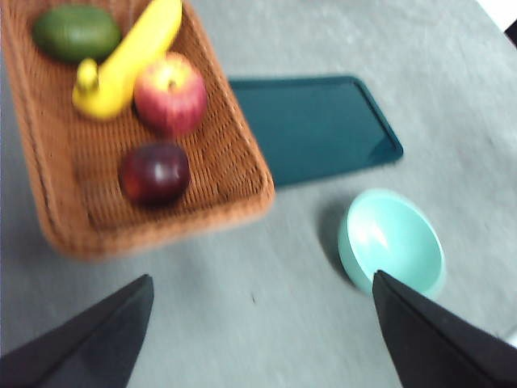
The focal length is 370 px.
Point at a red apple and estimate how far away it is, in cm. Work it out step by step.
Position in the image: (170, 94)
Endpoints: (146, 122), (198, 71)
Size in the image = √((198 - 146)² + (122 - 71)²) = 73 px
True size ≈ 7.3 cm
Depth = focal length × true size / size in the image = 370 × 7.3 / 73 = 37.0 cm
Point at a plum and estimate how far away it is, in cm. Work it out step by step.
Position in the image: (154, 173)
Endpoints: (119, 181), (189, 170)
Size in the image = √((189 - 119)² + (181 - 170)²) = 71 px
True size ≈ 6.7 cm
Depth = focal length × true size / size in the image = 370 × 6.7 / 71 = 34.9 cm
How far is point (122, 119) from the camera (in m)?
0.39
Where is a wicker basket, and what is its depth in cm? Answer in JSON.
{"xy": [56, 186], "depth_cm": 28.7}
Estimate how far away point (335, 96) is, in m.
0.55
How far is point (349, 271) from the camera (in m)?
0.39
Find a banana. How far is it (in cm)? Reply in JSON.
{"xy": [130, 61], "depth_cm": 36.9}
